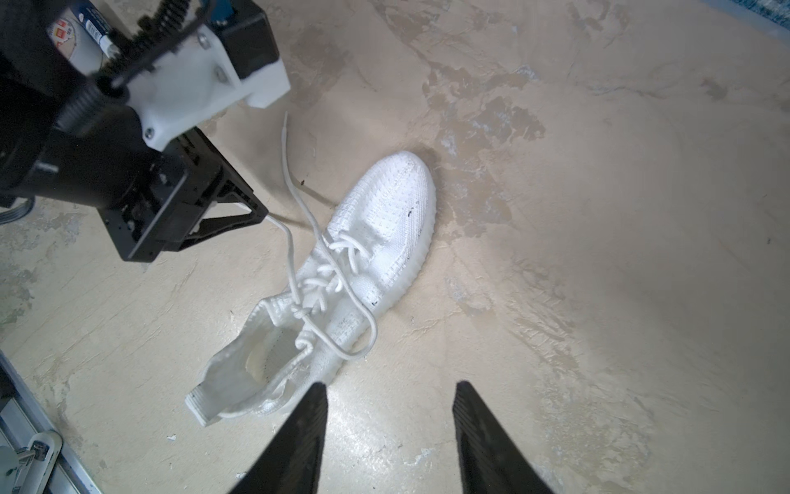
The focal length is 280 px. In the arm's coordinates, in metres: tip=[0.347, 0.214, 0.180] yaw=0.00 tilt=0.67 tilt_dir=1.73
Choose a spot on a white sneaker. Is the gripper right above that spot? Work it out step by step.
White sneaker: pixel (317, 318)
Going straight down, the gripper lands at: (410, 339)
Offset right in the image ~ -0.065 m
Offset up in the image ~ 0.021 m
Image right, in the arm's axes = (cos(yaw), sin(yaw)) = (cos(0.00), sin(0.00)) = (1.000, 0.000)
Image up, in the arm's axes = (-sin(yaw), cos(yaw)) = (0.000, 1.000)
Move = offset right * image right + offset up * image up = -0.065 * (1.000, 0.000) + 0.021 * (0.000, 1.000) = (-0.065, 0.021) m
New position = tip + move = (0.347, 0.214) + (-0.065, 0.021) = (0.282, 0.235) m
Length of the move = sqrt((-0.065)**2 + 0.021**2) = 0.068 m
Lined up (within 0.02 m)? 0.068 >= 0.02, so no
